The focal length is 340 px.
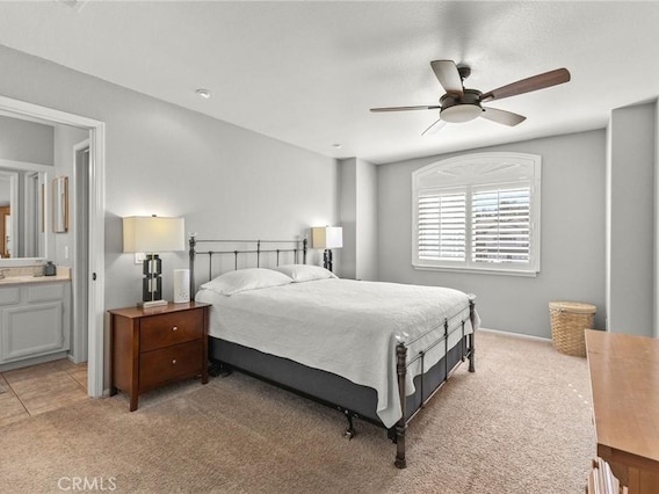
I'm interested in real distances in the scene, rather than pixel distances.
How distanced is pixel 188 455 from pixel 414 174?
195 inches

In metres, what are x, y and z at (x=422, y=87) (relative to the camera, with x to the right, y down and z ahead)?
(0.85, -1.45, 3.05)

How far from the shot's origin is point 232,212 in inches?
166

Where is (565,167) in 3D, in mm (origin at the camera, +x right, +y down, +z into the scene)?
(3132, -1053, 4373)

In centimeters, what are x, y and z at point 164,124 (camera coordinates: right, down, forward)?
(-168, -125, 355)

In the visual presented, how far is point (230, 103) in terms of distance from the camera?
11.7 feet

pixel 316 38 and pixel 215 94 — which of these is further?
pixel 215 94

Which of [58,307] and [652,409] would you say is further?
[58,307]

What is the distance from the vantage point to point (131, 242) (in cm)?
302

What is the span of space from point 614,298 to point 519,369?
126 cm

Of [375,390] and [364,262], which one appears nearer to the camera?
[375,390]

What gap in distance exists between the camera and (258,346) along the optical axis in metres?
2.95

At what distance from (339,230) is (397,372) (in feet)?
11.2

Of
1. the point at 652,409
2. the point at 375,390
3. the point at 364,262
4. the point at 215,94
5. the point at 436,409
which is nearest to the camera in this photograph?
the point at 652,409

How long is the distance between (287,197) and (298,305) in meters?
2.48

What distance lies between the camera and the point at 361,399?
233 cm

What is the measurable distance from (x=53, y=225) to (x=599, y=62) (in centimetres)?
583

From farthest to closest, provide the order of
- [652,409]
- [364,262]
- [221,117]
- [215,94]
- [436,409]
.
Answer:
[364,262]
[221,117]
[215,94]
[436,409]
[652,409]

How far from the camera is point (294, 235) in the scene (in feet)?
16.7

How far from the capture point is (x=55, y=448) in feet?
7.65

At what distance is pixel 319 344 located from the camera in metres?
2.51

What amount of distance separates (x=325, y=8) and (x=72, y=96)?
2315 mm

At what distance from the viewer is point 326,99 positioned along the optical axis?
133 inches
